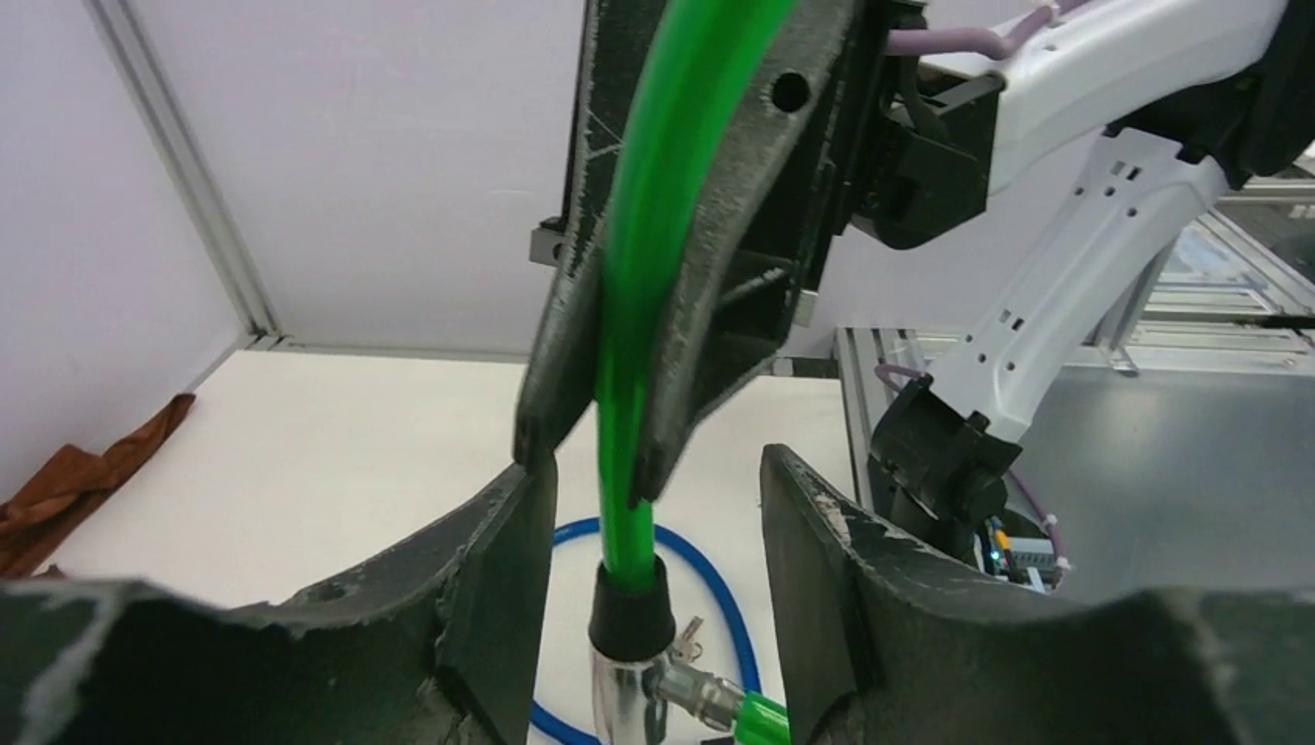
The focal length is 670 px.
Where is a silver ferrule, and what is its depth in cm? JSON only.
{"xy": [627, 705], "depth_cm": 16.6}
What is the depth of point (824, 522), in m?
0.097
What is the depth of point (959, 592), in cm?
7.1
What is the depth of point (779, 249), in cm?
15.9
